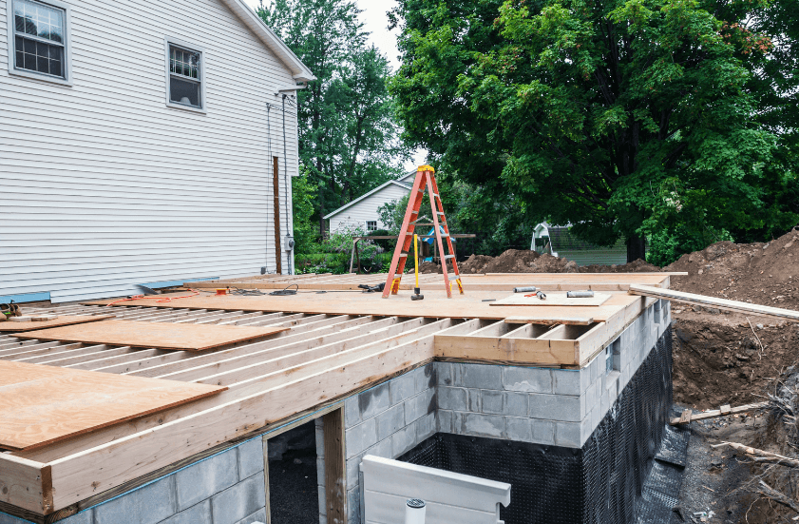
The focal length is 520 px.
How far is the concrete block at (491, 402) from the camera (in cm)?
439.5
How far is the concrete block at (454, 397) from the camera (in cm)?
459.0
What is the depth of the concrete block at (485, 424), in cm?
443.8
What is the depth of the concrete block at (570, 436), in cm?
409.4
